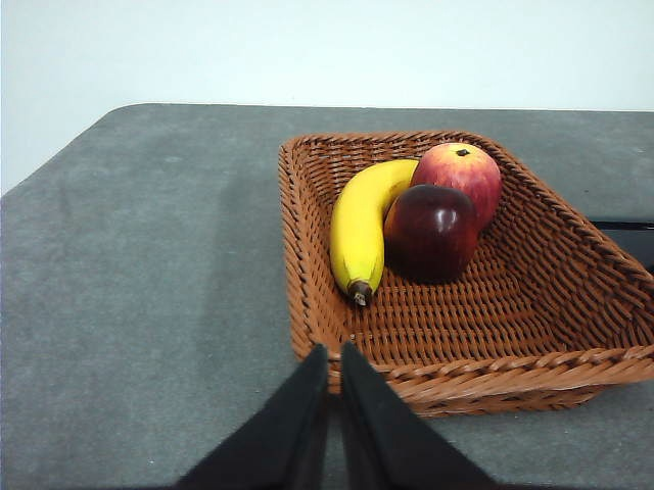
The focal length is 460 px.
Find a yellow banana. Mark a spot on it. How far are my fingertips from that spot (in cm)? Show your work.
Where the fingertips would meet: at (338, 356), depth ≈ 12.3 cm
Yellow banana: at (358, 224), depth ≈ 31.8 cm
Forward = object depth - fingertip depth = 31.8 - 12.3 = 19.5 cm
Right of the fingertips ≈ 1.5 cm
Down from the fingertips ≈ -4.4 cm
Straight-line distance = √(forward² + right² + down²) = √(19.5² + 1.5² + (-4.4)²) = 20.0 cm
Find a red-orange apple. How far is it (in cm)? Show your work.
Pixel: (462, 174)
Edges: (425, 153), (498, 202)
Apparent span = √((498 - 425)² + (202 - 153)²) = 88 px
Actual span ≈ 6.7 cm
Depth = focal length · actual span / apparent span = 460 · 6.7 / 88 = 35.0 cm
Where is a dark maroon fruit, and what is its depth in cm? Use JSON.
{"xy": [431, 232], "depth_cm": 30.1}
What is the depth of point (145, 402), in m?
0.251
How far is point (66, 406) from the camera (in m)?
0.248
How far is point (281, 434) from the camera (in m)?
0.080
